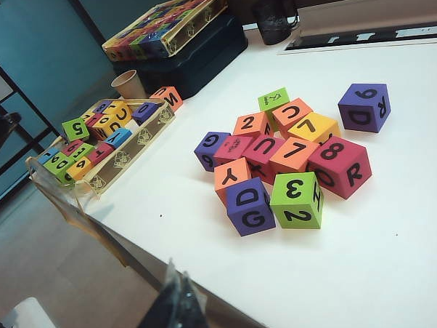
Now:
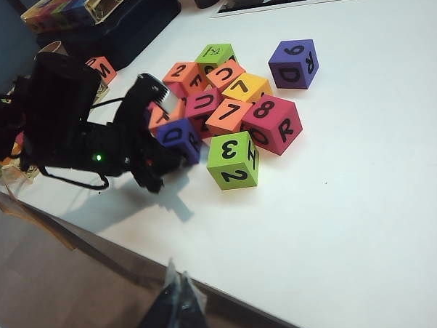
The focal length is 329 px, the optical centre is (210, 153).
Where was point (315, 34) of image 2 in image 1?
[387, 77]
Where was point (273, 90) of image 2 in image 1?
[341, 132]
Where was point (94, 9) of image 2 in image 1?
[169, 43]
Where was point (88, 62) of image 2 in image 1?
[159, 91]
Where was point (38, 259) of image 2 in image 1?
[88, 269]
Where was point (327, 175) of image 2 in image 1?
[398, 226]
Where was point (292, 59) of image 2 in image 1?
[363, 102]
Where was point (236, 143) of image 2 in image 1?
[301, 183]
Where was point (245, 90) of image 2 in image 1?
[313, 130]
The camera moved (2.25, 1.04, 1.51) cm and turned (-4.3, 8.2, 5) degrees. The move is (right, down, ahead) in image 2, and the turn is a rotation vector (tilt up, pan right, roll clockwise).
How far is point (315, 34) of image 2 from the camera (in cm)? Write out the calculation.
Same point in image 1: (387, 77)
Lens distortion: small
Corrected for the turn = (387, 77) rotated by (4.3, -8.2, -5) degrees = (325, 43)
Parallax in x = 325 - 315 = 10 px
Pixels from centre = 325 - 210 = 115 px
Depth = (focal length * move right - pixels from centre * move ahead) / parallax = (329 * 2.25 - 115 * 1.51) / 10 = (740.25 - 173.65) / 10 = 566.6 / 10 = 56.7 cm
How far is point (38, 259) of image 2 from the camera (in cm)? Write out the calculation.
Same point in image 1: (88, 269)
Lens distortion: small
Corrected for the turn = (88, 269) rotated by (4.3, -8.2, -5) degrees = (45, 261)
Parallax in x = 45 - 38 = 7 px, too small to triangulate
Depth by eye ≈ 162.8 cm
